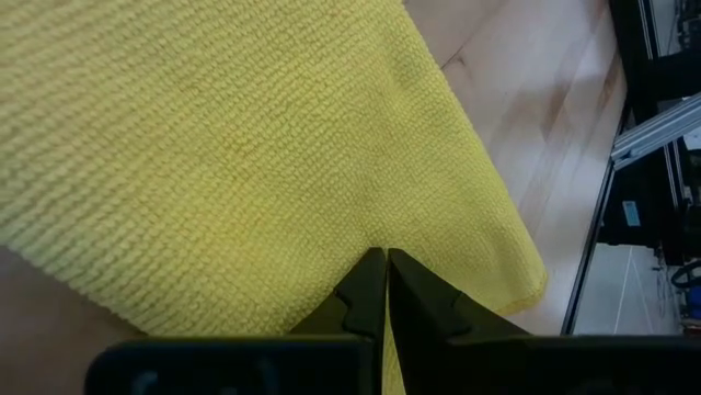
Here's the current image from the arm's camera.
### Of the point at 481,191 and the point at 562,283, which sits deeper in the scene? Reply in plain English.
As for the point at 481,191 and the point at 562,283, the farther away is the point at 562,283.

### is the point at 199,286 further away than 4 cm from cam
Yes.

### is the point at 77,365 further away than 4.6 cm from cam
Yes.

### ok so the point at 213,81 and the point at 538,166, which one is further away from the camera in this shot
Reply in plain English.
Of the point at 213,81 and the point at 538,166, the one with the larger depth is the point at 538,166.

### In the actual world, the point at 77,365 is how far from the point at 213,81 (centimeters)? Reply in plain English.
The distance separating the point at 77,365 and the point at 213,81 is roughly 6.3 cm.

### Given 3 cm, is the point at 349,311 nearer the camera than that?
No.

